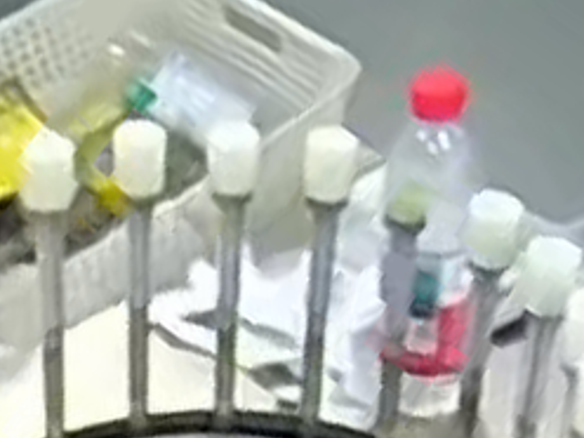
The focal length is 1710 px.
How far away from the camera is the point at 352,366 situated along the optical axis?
3.465 ft

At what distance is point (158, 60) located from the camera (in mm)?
1381

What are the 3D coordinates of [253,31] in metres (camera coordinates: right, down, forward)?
(-0.030, -0.146, 1.337)

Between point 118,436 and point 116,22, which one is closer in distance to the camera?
point 118,436

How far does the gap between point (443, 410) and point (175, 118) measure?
41.5 cm

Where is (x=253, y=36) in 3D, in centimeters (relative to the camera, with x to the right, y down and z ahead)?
(-3.0, -14.2, 134.2)

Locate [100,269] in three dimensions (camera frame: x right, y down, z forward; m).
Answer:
(-0.120, 0.032, 1.090)

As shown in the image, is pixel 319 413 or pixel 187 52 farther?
pixel 187 52

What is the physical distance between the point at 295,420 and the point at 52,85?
0.50m

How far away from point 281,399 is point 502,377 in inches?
5.55

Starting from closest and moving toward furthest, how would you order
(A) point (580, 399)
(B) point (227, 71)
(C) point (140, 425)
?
(A) point (580, 399), (C) point (140, 425), (B) point (227, 71)

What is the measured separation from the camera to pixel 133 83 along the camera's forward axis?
4.421 ft

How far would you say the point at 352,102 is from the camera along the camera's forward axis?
4.243ft

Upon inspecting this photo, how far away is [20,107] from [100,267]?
0.27 meters

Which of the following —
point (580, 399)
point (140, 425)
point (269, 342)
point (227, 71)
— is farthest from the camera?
point (227, 71)

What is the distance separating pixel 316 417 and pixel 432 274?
0.11 metres

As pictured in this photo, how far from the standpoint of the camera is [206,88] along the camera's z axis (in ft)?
4.54

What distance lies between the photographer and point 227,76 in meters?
1.37

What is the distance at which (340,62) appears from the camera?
131.6 centimetres

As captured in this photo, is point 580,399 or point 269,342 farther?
point 269,342

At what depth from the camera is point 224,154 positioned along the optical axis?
0.93 metres

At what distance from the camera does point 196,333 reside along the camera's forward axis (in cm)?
113.8

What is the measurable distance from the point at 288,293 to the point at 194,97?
27.3 cm
